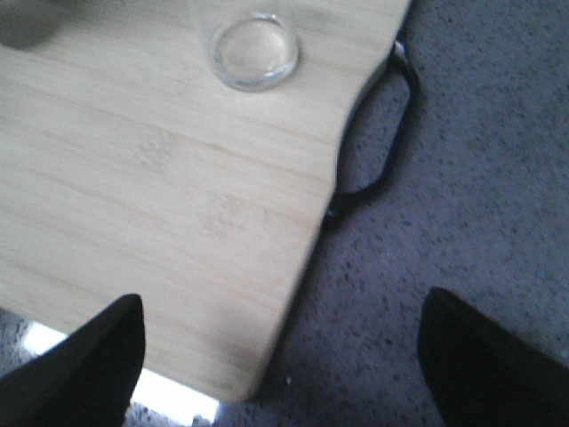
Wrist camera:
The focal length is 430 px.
In the pointing direction, the distance still to close between the jaws and the black loop handle at pixel (x=342, y=202) is 0.080 m.
To line the gripper up with the black loop handle at pixel (x=342, y=202), it needs to move 0.025 m right.
